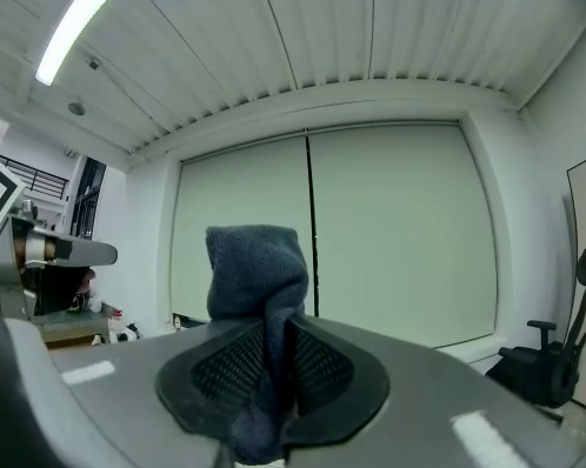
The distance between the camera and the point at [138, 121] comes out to 1.43 metres.
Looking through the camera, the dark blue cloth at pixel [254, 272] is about 0.10 metres away.
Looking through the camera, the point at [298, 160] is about 1.63 metres away.
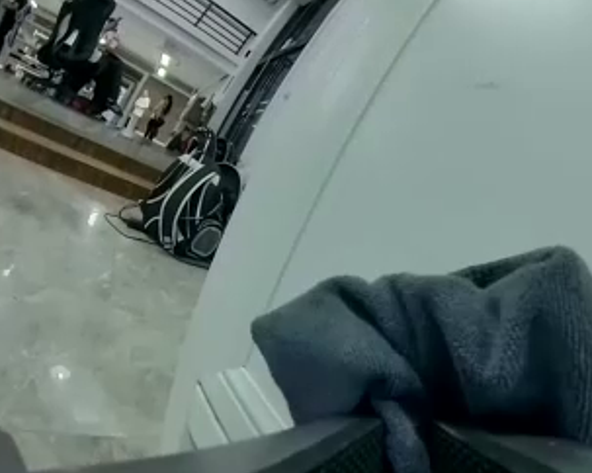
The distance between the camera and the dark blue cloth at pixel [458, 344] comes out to 0.08 metres.
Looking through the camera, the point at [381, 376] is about 0.09 metres away.
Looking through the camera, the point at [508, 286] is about 0.08 metres away.
